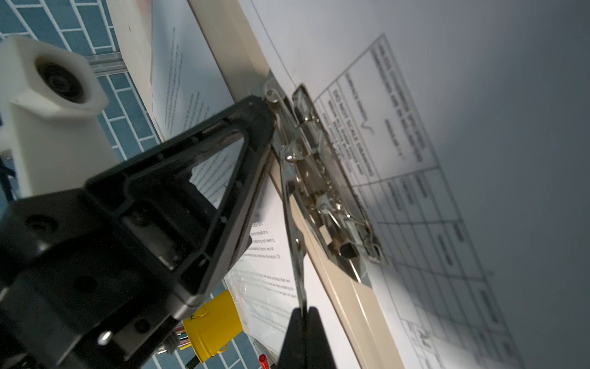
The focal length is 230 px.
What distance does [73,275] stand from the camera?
84 mm

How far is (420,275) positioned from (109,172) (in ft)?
0.410

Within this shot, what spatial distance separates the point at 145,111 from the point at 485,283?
77.1 cm

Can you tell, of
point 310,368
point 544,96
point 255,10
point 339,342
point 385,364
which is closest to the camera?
point 544,96

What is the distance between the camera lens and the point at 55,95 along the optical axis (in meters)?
0.108

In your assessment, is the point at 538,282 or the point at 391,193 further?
the point at 391,193

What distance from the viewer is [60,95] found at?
0.110 m

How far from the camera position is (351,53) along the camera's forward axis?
6.5 cm

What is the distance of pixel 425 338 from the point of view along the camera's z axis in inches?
3.48

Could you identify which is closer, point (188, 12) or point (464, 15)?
point (464, 15)

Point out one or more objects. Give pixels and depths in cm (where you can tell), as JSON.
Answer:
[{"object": "metal clip", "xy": [319, 185], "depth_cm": 9.6}, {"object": "clip lever", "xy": [294, 242]}]

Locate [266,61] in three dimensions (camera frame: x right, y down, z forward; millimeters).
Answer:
(-11, -46, 94)

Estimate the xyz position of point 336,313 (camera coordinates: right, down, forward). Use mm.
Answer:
(26, 76, 144)

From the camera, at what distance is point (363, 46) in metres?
0.061

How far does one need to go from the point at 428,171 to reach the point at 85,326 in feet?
0.370

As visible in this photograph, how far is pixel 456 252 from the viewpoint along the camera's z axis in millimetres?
63

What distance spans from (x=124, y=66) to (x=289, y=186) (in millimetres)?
733

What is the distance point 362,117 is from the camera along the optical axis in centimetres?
7.0
